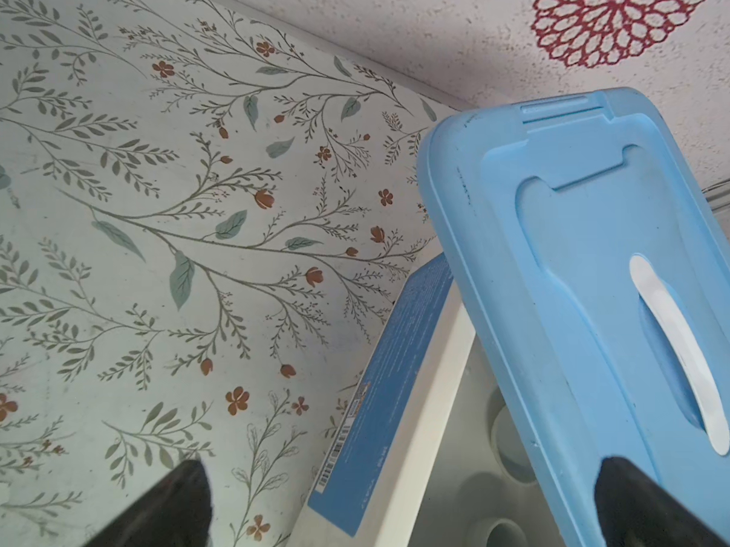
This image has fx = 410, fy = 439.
[request] What's the straight-line gap from fingertip to the lid at (642,366)? Report lengths in centimetres. No need to be exact. Number only.
[reply] 16
